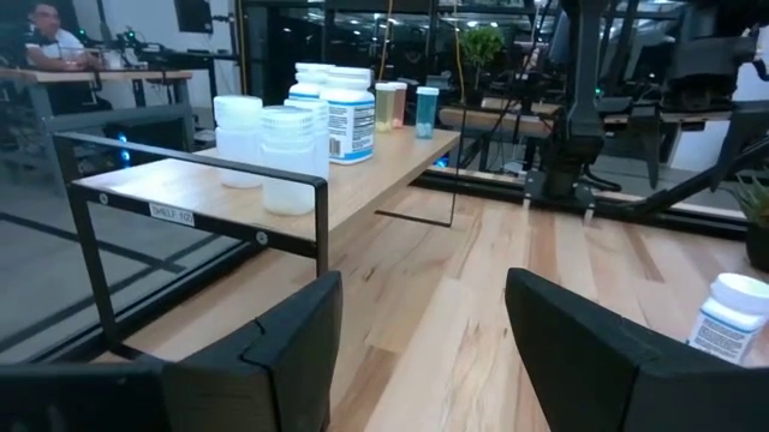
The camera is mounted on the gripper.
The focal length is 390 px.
Input: Sideways and up-down adjustment to point the claw at the white bottle at column 349, row 96? Report lengths in mm.
Output: left by 45 millimeters / up by 41 millimeters
Input: fingertips to the cap at column 423, row 90 under 720 millimeters? True or false?
Output: true
Input: How far does the hand have to reach forward to get level with the white bottle at column 349, row 96? Report lengths in mm.
Output: 257 millimeters
